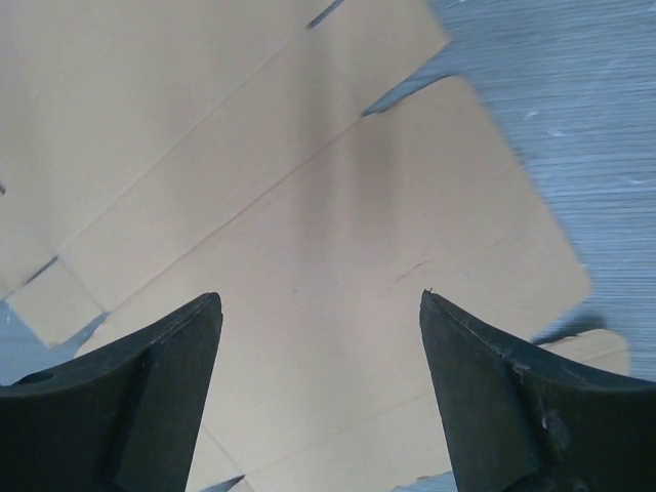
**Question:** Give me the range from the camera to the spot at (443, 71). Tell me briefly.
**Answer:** 8.8 inches, roughly.

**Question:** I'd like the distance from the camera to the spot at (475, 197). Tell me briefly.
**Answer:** Maybe 9.5 inches.

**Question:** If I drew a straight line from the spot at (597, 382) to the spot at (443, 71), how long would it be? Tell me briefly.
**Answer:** That's roughly 7.9 inches.

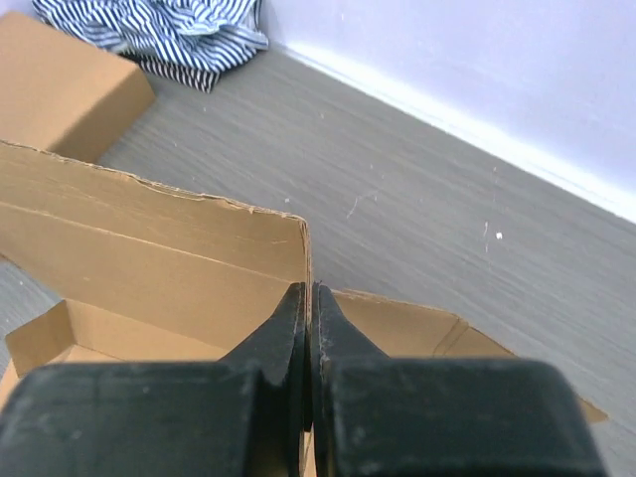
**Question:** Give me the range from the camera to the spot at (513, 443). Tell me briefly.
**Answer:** 1.2 inches, roughly.

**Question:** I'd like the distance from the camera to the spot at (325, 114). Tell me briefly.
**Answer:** Maybe 21.9 inches.

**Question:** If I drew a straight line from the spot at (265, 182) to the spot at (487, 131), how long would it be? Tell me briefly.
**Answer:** That's roughly 12.0 inches.

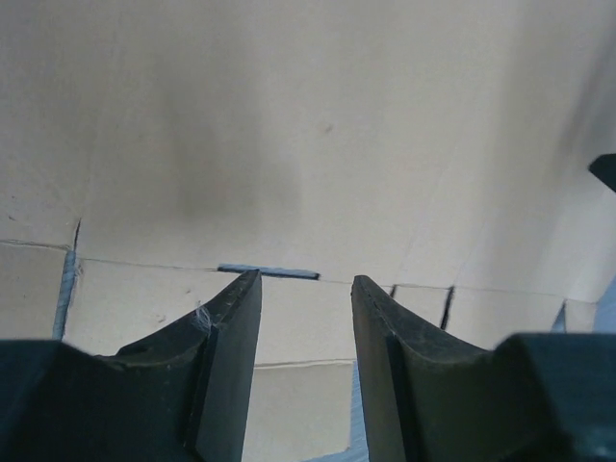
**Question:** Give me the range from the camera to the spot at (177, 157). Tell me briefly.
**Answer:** 6.1 inches, roughly.

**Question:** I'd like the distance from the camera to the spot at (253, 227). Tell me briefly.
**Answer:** Maybe 7.3 inches.

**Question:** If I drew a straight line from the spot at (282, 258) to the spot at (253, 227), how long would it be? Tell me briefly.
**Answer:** That's roughly 1.0 inches.

